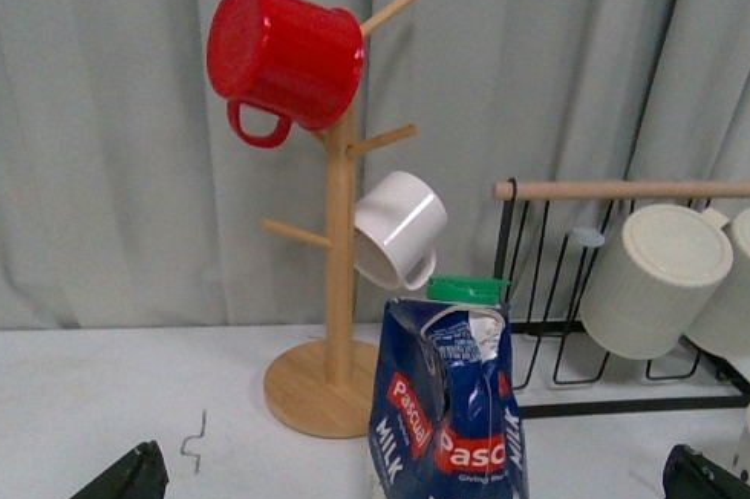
gripper aim correction toward the milk near (447, 479): 30 mm to the right and 102 mm down
the wooden tree near (340, 250) separation from fingertips: 347 mm
camera range to the milk near (447, 479): 236 mm
